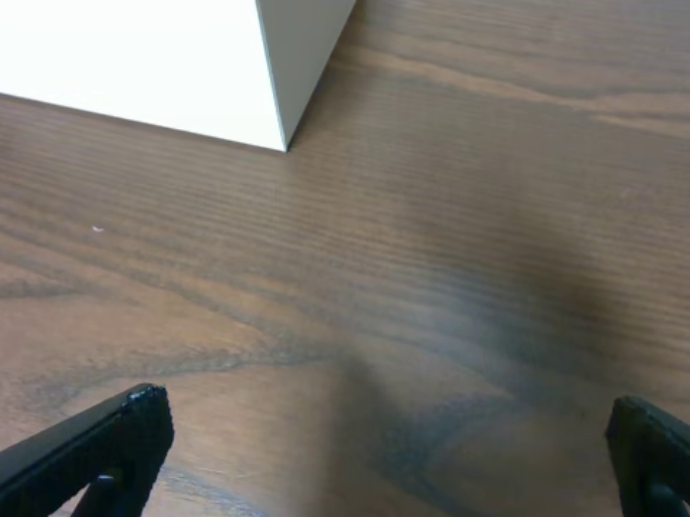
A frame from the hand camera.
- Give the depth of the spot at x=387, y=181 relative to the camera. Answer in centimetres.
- Maybe 24.5 centimetres.
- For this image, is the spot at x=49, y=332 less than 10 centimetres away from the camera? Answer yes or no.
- No.
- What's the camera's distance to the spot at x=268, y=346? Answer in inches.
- Its depth is about 7.9 inches.
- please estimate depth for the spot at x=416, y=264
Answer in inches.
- Roughly 8.6 inches from the viewpoint.
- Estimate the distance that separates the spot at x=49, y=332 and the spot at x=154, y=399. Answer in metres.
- I'd say 0.142 metres.
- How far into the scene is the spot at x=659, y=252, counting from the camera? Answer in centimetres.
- Close to 21.9 centimetres.
